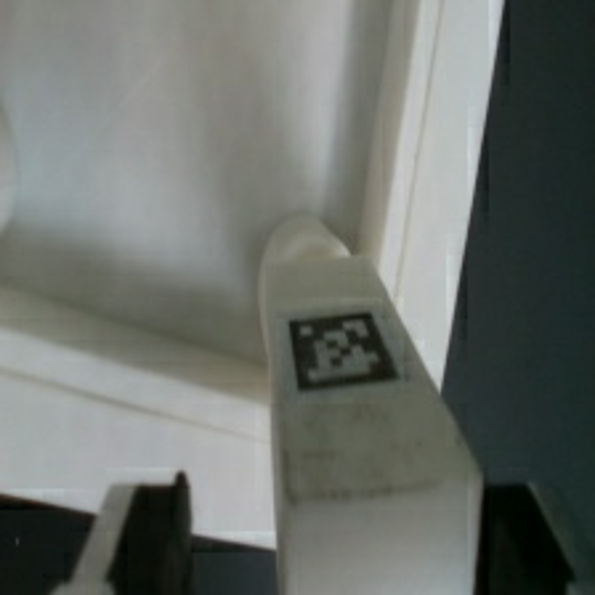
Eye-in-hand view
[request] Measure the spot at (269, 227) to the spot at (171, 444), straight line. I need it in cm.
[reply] 5.5 cm
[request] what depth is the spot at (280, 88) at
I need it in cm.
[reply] 15.0 cm
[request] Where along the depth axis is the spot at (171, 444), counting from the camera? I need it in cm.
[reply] 13.1 cm
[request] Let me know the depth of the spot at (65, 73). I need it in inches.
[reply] 5.4 in
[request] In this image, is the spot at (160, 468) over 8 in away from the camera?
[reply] no
